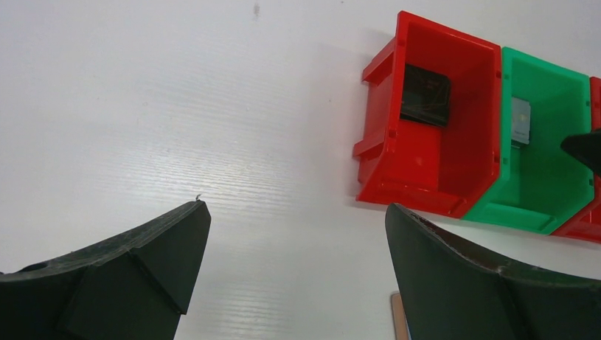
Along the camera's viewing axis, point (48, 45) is 29 centimeters out.
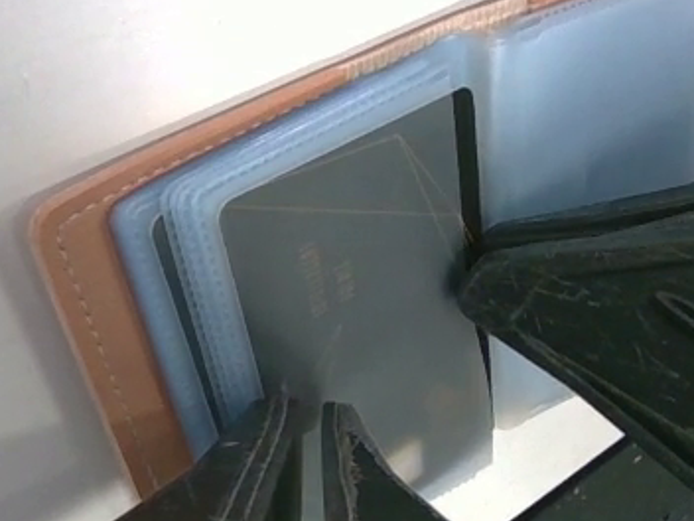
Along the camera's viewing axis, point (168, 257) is 13 centimeters out.
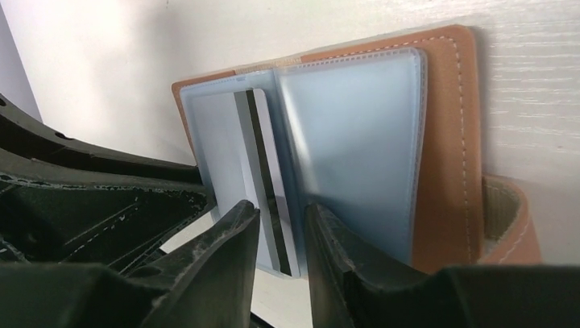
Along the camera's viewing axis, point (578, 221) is 9 centimeters out.
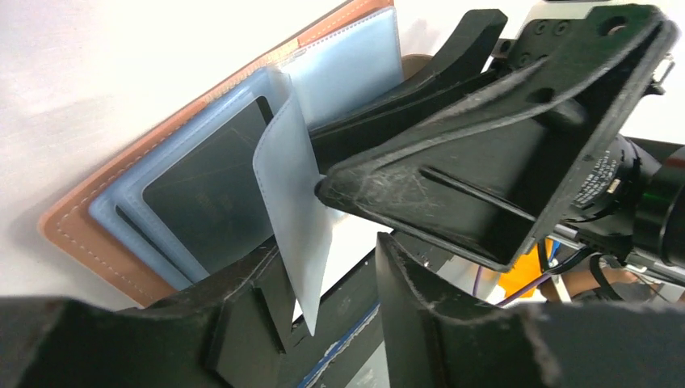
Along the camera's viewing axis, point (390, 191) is 12 centimeters out.
